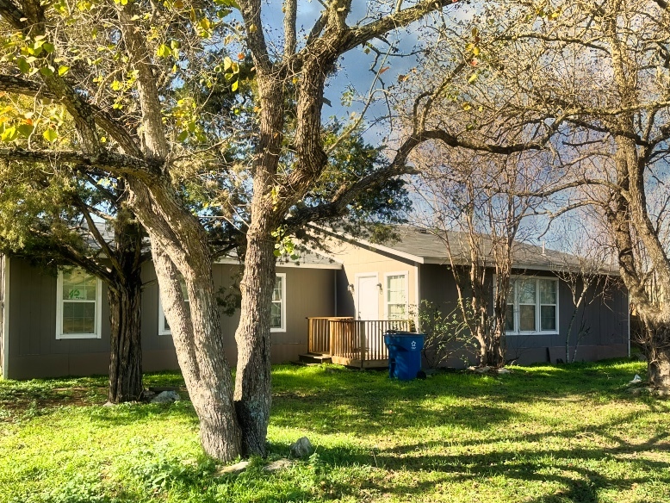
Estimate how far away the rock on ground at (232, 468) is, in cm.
492.2
